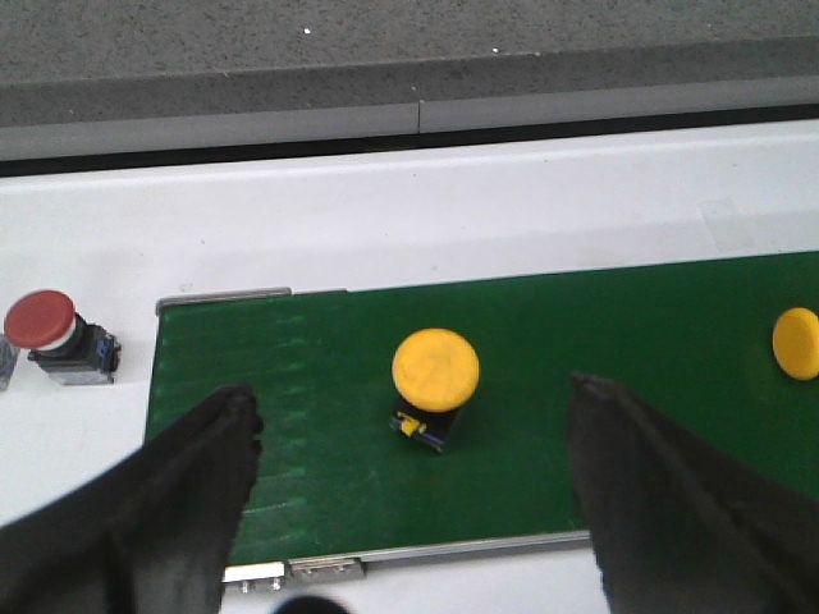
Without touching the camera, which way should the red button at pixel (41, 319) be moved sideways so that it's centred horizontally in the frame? right
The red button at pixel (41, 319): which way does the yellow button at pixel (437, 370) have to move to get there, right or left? left
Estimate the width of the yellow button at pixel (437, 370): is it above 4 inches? no
